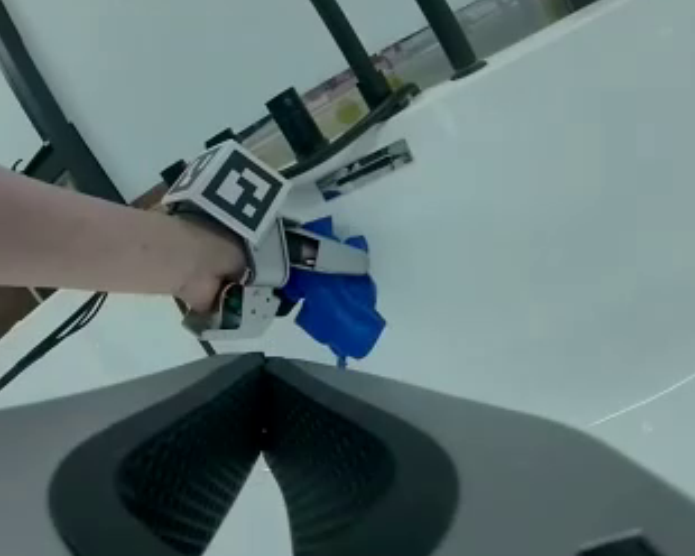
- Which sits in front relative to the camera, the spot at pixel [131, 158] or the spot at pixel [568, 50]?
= spot at pixel [568, 50]
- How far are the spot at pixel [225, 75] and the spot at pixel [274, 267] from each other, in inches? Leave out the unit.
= 29.8
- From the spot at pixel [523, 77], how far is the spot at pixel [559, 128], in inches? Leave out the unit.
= 2.3
